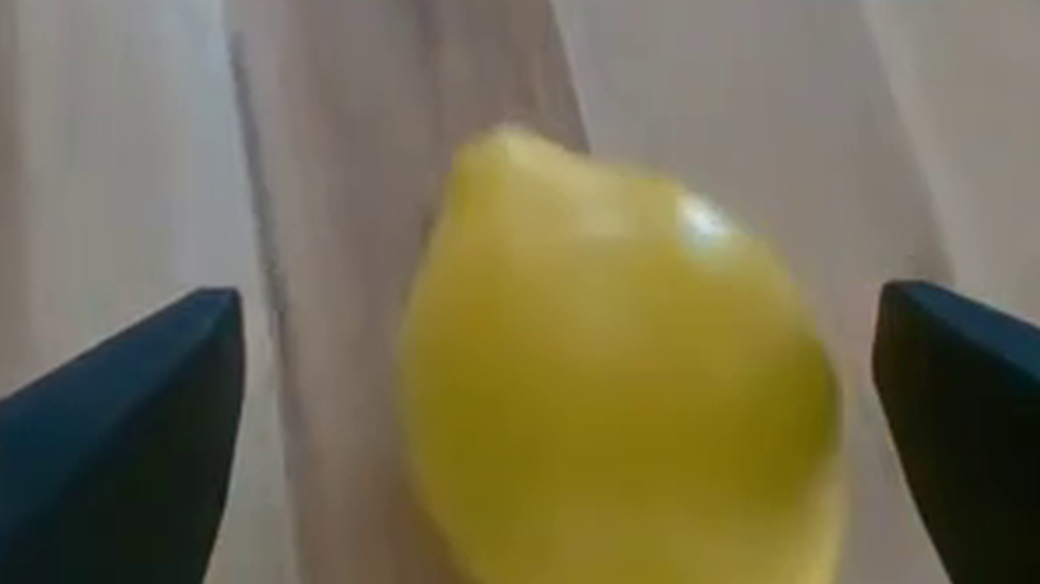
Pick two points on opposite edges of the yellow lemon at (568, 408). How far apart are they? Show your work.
True size: about 4.5 cm
Edge pixels: (403, 353), (841, 499)
Size in the image = sqrt((841 - 403)^2 + (499 - 353)^2) = 462 px
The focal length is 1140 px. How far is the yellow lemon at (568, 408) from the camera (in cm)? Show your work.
Depth = focal length * true size / size in the image = 1140 * 4.5 / 462 = 11.1 cm
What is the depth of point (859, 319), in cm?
14.5
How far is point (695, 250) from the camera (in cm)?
11.0
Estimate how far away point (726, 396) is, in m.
0.105
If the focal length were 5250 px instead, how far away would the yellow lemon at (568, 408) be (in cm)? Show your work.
Depth = focal length * true size / size in the image = 5250 * 4.5 / 462 = 51.1 cm
